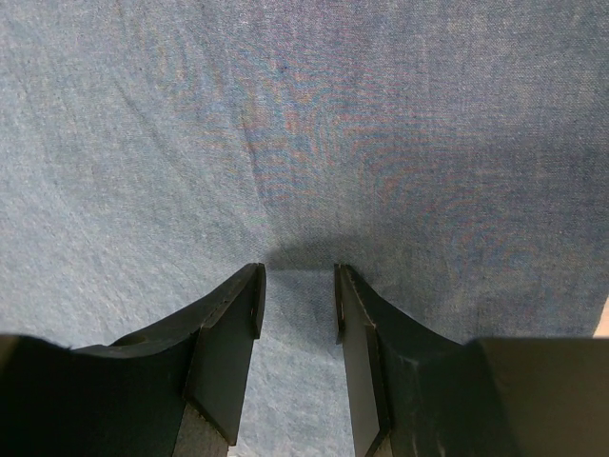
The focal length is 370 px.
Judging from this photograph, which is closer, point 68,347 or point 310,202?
point 310,202

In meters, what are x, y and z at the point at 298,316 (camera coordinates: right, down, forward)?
(-0.006, 0.039, 0.161)

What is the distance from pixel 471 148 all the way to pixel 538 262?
0.041 metres

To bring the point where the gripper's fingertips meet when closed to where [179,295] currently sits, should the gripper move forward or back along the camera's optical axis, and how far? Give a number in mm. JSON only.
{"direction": "forward", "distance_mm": 33}

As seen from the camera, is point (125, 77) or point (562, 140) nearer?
point (562, 140)

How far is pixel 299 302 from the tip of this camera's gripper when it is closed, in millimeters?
15

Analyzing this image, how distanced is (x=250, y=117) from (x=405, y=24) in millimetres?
59

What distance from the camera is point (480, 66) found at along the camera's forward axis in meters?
0.104

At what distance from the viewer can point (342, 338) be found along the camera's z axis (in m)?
0.138

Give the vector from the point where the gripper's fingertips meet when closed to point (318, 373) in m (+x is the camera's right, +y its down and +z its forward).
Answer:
(0.008, 0.049, 0.022)

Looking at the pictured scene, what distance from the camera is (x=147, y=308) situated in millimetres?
195

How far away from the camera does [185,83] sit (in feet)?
0.443

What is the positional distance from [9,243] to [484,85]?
253mm

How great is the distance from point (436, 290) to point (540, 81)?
7.0cm

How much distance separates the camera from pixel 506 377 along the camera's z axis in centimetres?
3.2

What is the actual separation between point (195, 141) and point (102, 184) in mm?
59

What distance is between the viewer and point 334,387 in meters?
0.171

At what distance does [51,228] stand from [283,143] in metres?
0.145

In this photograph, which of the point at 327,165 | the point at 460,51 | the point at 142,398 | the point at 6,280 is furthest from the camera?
the point at 6,280

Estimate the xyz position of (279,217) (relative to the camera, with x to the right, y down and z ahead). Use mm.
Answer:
(-13, -3, 145)

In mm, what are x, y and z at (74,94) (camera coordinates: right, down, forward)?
(-100, -55, 155)

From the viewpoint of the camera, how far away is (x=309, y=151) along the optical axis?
0.130 m

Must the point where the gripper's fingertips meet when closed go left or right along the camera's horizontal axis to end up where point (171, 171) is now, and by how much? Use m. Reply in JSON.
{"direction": "left", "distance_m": 0.053}

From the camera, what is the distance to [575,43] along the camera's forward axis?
0.096 metres

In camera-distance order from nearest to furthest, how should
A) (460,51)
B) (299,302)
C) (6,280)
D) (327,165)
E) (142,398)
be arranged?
1. (142,398)
2. (460,51)
3. (327,165)
4. (299,302)
5. (6,280)

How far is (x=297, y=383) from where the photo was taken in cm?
17.7
